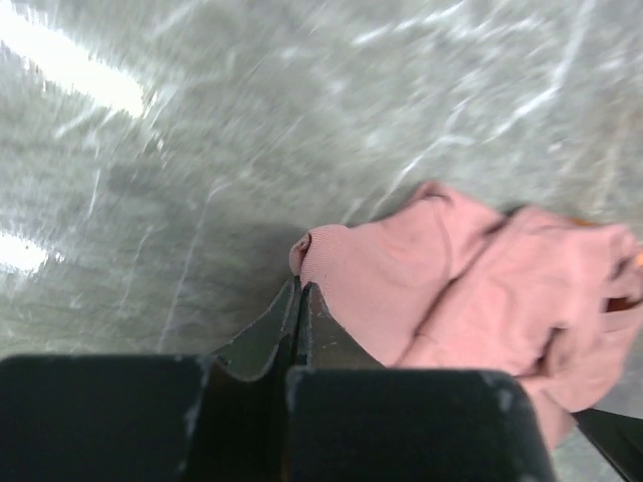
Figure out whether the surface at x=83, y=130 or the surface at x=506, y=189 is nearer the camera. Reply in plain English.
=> Between the surface at x=506, y=189 and the surface at x=83, y=130, the one closer to the camera is the surface at x=83, y=130.
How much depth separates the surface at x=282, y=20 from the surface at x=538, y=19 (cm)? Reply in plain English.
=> From the viewpoint, the surface at x=538, y=19 is farther than the surface at x=282, y=20 by approximately 8.1 cm.
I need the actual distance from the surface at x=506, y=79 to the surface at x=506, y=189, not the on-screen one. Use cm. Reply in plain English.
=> The surface at x=506, y=79 and the surface at x=506, y=189 sit about 7.7 cm from each other.
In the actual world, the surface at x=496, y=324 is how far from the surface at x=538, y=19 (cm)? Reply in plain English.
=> The actual distance between the surface at x=496, y=324 and the surface at x=538, y=19 is close to 21.4 cm.
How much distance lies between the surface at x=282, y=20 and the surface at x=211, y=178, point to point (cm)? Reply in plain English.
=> As the crow flies, the surface at x=282, y=20 to the surface at x=211, y=178 is 8.3 cm.
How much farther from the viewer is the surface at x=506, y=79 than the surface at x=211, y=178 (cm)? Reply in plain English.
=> The depth offset of the surface at x=506, y=79 relative to the surface at x=211, y=178 is 7.8 cm.
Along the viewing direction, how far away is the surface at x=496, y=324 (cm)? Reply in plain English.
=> Looking through the camera, the surface at x=496, y=324 is about 27.7 cm away.
